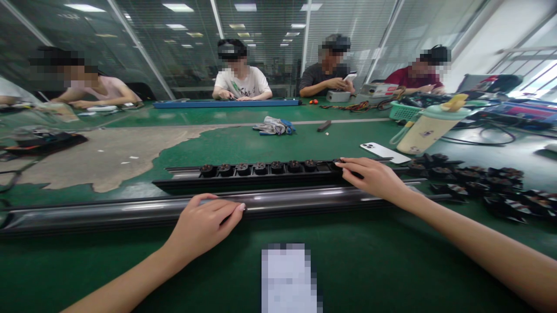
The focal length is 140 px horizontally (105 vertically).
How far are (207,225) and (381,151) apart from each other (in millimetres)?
563

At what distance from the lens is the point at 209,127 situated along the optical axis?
28.23 inches

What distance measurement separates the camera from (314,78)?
4.185ft

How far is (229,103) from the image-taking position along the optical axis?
3.408 feet

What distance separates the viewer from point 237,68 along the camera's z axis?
110.0cm

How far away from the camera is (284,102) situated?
1.040m

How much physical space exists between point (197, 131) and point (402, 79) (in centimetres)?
200.5

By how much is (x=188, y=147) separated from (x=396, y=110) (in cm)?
102.8

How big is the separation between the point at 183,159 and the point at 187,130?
33.8 cm

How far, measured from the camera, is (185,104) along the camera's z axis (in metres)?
1.011

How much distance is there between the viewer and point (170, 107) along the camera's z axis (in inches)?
40.09

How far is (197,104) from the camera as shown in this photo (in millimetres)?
1012

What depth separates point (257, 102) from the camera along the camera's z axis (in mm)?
1049

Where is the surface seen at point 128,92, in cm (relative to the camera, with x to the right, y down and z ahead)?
(-131.4, -78.0, 116.3)

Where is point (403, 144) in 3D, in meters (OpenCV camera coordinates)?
(0.418, -0.075, 0.459)

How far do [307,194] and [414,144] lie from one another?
0.420 meters

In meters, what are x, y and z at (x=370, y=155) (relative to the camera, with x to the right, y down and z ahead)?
(0.297, -0.023, 0.451)

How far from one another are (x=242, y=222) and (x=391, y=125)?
0.887 meters
